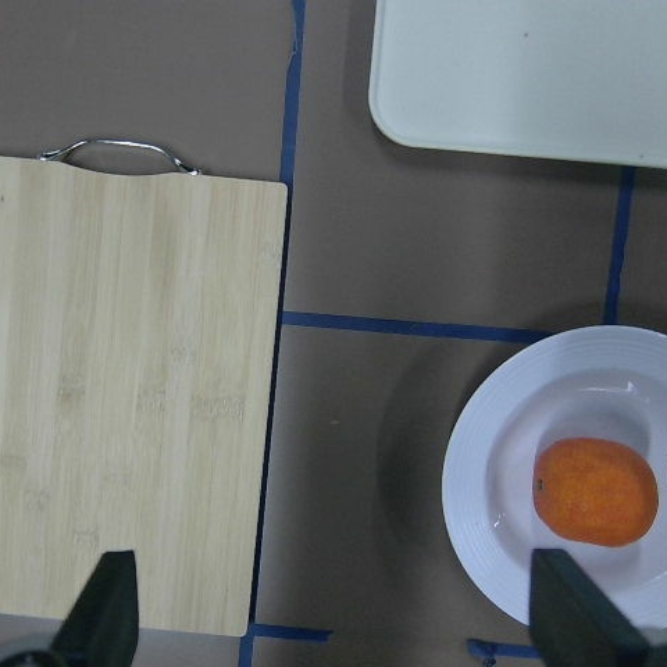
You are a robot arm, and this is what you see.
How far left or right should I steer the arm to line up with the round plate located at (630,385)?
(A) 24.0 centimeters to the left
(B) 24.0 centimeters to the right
B
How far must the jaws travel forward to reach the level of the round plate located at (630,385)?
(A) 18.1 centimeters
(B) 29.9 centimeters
B
